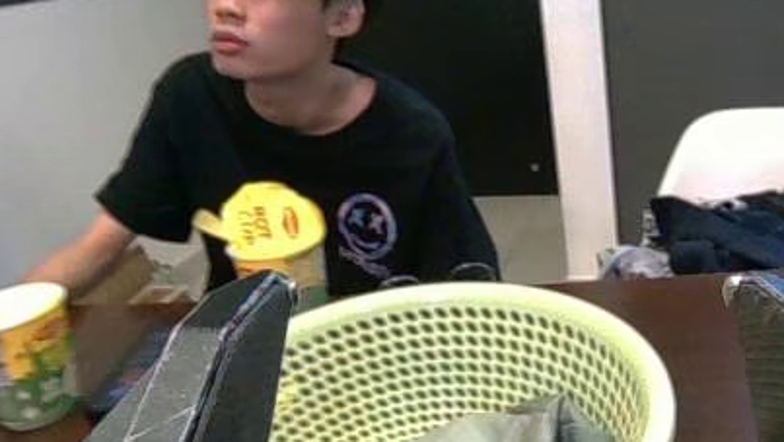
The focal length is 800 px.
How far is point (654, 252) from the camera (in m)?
1.059
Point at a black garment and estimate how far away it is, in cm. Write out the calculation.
Position in the image: (386, 197)
Edges: (142, 116), (484, 224)
Apparent span = sqrt((484 - 142)^2 + (224 - 116)^2) = 359 px
Physical span: about 46.0 cm
Distance = focal length * physical span / apparent span = 800 * 46.0 / 359 = 102.5 cm
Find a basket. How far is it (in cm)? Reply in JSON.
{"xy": [386, 367], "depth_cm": 59.1}
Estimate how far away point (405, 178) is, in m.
1.000
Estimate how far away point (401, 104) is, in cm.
101.4
